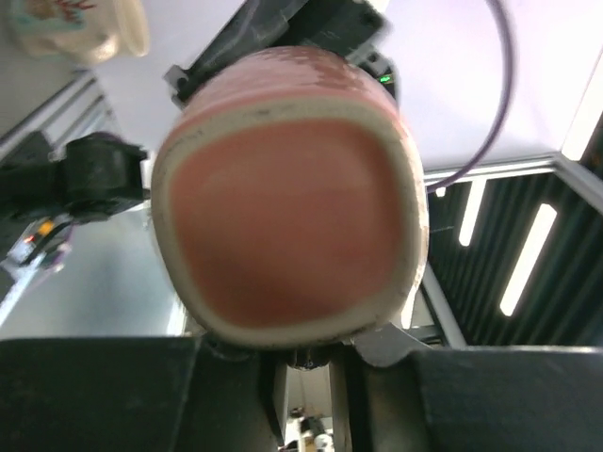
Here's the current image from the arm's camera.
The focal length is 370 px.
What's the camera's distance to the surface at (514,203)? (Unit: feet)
9.8
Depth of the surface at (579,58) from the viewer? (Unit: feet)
2.2
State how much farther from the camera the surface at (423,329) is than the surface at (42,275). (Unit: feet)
11.9
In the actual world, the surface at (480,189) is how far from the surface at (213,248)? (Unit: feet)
12.2
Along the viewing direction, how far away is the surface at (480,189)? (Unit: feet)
11.2
